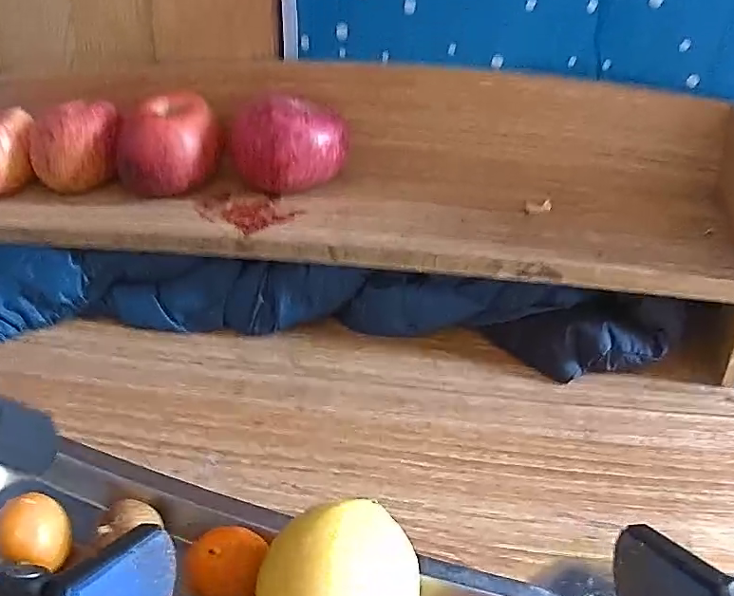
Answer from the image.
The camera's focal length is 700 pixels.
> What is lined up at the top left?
red apples
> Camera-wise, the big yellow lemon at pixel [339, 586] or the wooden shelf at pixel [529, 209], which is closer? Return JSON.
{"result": "big yellow lemon"}
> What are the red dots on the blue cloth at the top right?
The dots are white, not red
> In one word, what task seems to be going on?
sorting
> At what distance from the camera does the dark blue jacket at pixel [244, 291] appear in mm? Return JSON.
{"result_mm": 414}
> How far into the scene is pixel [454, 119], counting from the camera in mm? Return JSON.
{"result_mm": 431}
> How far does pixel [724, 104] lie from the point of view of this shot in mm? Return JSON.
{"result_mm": 387}
